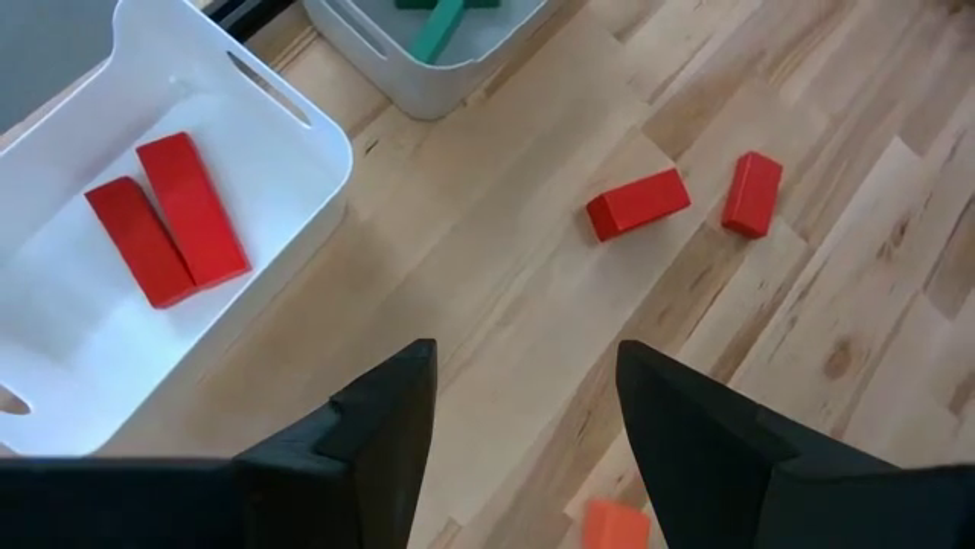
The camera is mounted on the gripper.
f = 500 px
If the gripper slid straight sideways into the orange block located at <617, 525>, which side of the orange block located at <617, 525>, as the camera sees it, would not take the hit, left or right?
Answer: right
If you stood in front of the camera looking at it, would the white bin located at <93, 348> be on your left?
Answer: no
